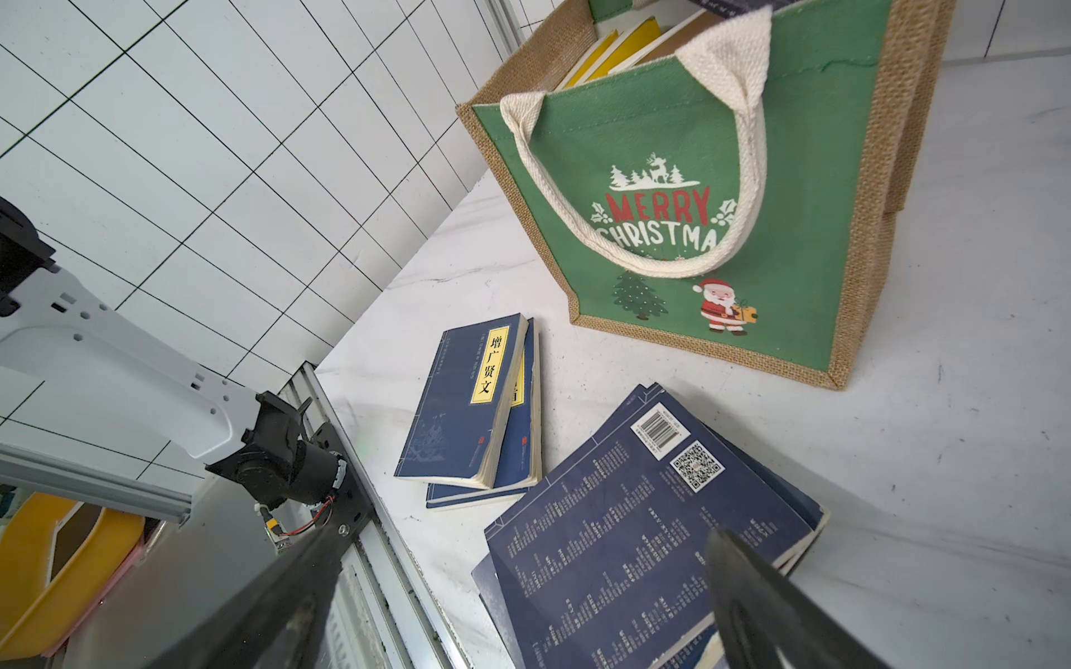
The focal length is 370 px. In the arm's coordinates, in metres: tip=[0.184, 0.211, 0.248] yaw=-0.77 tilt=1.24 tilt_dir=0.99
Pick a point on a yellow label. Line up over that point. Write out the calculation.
Yellow label: pixel (490, 364)
Going straight down, the gripper lands at: (665, 630)
Offset right in the picture ≈ -0.141 m
Offset up in the picture ≈ 0.233 m
Picture right, in the arm's axes = (cos(yaw), sin(yaw)) = (cos(-0.77), sin(-0.77)) = (0.718, -0.696)
Picture up, in the arm's axes = (-sin(yaw), cos(yaw)) = (0.696, 0.718)
Move = offset right × picture right + offset up × picture up = -0.141 × (0.718, -0.696) + 0.233 × (0.696, 0.718) = (0.061, 0.265) m
New position = tip + move = (0.184, 0.211) + (0.061, 0.265) = (0.245, 0.476) m
Distance to move = √(0.061² + 0.265²) = 0.272 m
Already lined up (within 0.02 m)? 0.272 ≥ 0.02, so no
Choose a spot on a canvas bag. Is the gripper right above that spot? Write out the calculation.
Canvas bag: pixel (753, 202)
Going straight down, the gripper lands at: (665, 630)
Offset right in the picture ≈ 0.108 m
Offset up in the picture ≈ 0.157 m
Picture right, in the arm's axes = (cos(yaw), sin(yaw)) = (cos(-0.77), sin(-0.77)) = (0.718, -0.696)
Picture up, in the arm's axes = (-sin(yaw), cos(yaw)) = (0.696, 0.718)
Move = offset right × picture right + offset up × picture up = 0.108 × (0.718, -0.696) + 0.157 × (0.696, 0.718) = (0.187, 0.038) m
New position = tip + move = (0.184, 0.211) + (0.187, 0.038) = (0.371, 0.249) m
Distance to move = √(0.187² + 0.038²) = 0.191 m
Lined up (within 0.02 m)? 0.191 ≥ 0.02, so no
